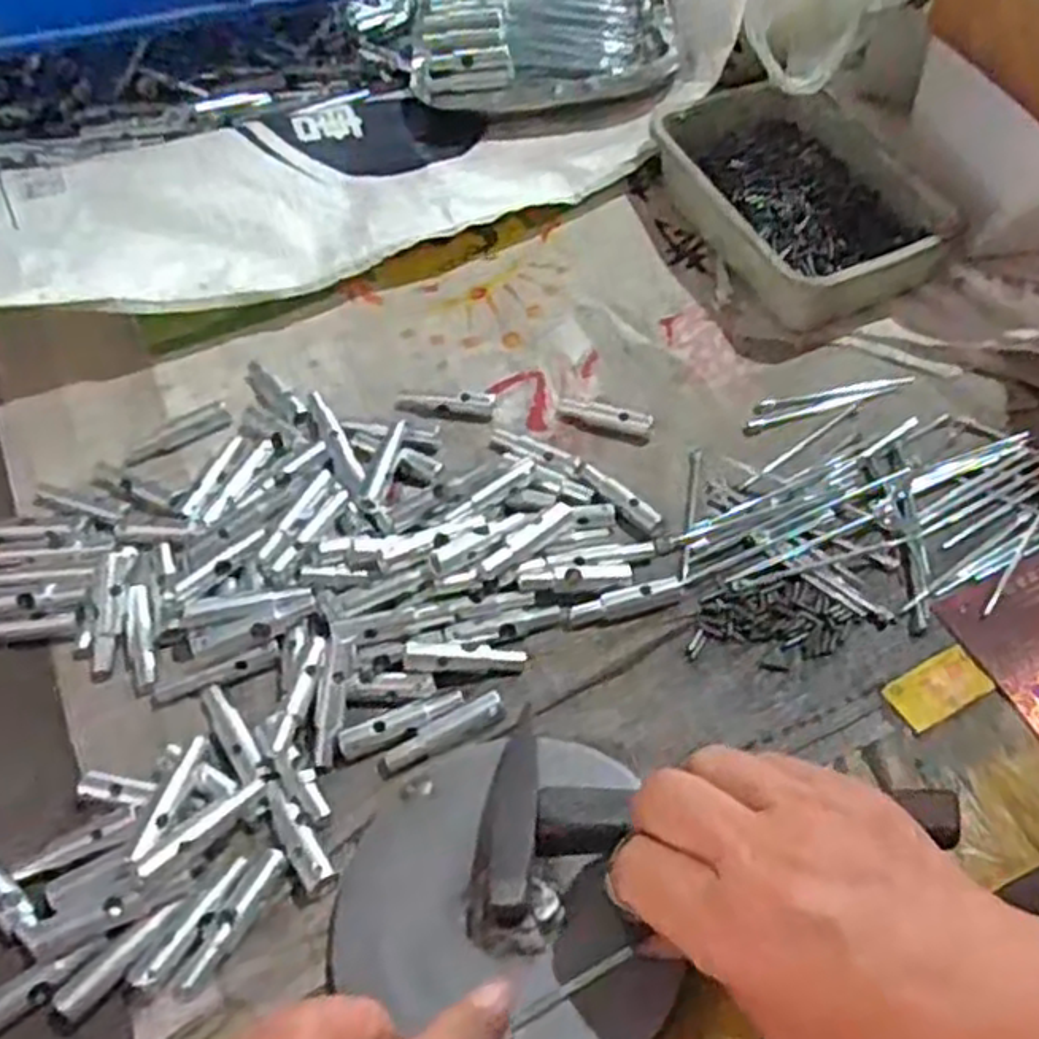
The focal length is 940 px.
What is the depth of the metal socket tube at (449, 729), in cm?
37.9
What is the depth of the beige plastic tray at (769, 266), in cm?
55.9
